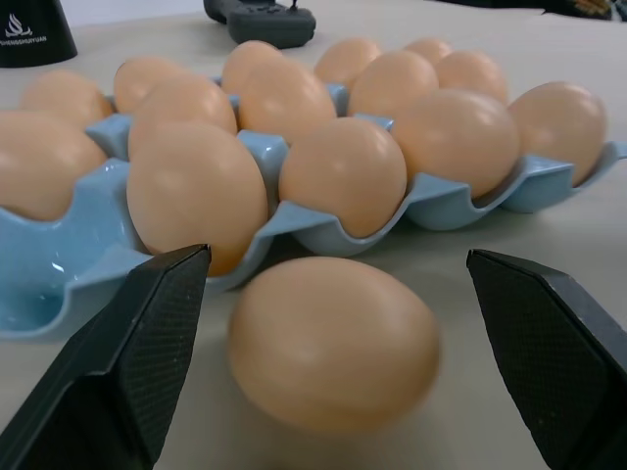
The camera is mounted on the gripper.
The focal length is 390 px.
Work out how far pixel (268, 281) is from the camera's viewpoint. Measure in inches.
3.5 inches
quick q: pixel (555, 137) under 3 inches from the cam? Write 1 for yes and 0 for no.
0
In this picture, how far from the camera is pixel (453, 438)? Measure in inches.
3.5 inches
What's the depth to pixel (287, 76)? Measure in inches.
5.9 inches
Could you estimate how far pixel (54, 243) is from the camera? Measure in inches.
4.5 inches
